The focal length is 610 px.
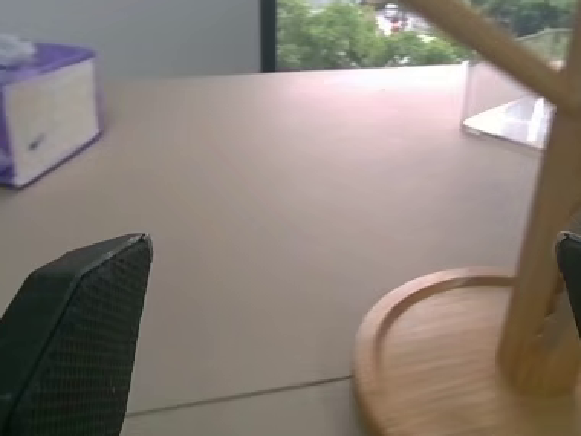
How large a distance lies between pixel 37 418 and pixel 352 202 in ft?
0.981

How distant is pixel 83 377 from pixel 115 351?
1.3 cm

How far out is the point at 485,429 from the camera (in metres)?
0.183

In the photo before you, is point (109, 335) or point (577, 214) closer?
point (109, 335)

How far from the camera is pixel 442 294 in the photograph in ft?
0.828

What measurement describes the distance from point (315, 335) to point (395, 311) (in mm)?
33

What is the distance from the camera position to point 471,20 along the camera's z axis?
139mm

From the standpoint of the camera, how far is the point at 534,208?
0.183 metres

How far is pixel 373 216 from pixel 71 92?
0.205 metres

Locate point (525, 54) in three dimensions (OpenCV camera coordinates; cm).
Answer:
(5.7, -4.0, 14.5)

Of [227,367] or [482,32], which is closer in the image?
[482,32]

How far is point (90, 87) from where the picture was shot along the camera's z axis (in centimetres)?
39.7

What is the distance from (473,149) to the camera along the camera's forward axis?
1.457 ft

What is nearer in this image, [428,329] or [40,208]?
[428,329]

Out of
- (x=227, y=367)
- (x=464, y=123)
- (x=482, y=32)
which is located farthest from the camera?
(x=464, y=123)

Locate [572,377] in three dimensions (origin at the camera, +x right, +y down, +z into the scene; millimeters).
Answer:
(91, 51, 193)

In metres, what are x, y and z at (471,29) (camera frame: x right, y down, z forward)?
(0.042, -0.044, 0.140)

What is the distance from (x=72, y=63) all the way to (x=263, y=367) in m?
0.247

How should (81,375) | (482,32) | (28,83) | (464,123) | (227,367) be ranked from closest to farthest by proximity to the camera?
(81,375) < (482,32) < (227,367) < (28,83) < (464,123)

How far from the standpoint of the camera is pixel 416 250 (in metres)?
0.300

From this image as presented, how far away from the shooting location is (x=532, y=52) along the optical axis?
147 mm

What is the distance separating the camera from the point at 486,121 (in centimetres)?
47.1
